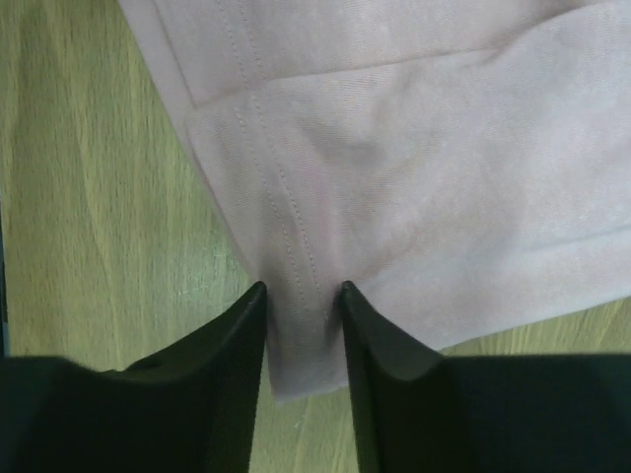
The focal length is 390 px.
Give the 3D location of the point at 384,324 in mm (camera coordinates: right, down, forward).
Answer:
(17, 22, 100)

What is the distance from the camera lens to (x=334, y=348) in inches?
5.87

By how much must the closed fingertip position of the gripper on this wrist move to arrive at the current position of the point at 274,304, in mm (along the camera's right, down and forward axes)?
(-10, 5, -6)

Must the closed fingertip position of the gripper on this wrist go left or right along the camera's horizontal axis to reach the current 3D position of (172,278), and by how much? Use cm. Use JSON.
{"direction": "left", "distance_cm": 5.1}

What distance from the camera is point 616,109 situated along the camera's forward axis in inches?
5.23

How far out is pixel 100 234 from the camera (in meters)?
0.146

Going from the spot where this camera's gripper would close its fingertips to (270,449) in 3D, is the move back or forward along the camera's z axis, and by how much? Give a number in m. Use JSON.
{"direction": "forward", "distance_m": 0.023}

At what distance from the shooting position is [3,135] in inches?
5.40

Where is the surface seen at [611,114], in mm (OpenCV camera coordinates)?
(102, -43, 133)

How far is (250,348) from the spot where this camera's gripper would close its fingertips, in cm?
4.5

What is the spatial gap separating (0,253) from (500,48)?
7.78 inches

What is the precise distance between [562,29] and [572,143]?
38 mm

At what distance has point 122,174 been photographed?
0.462ft

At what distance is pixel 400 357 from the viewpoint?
0.077 meters

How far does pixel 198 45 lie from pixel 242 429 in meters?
0.117

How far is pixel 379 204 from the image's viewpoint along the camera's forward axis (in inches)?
5.41

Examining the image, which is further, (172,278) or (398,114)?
(172,278)

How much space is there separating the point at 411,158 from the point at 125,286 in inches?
4.69

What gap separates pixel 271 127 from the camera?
13.1cm

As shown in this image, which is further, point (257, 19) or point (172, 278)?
point (172, 278)

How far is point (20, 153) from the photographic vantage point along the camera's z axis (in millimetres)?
139

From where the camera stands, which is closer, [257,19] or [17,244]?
[257,19]

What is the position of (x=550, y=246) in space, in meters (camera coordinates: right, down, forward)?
(0.088, 0.003, 0.145)

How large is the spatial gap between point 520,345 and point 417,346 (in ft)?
0.324

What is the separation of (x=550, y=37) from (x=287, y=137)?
0.092 m
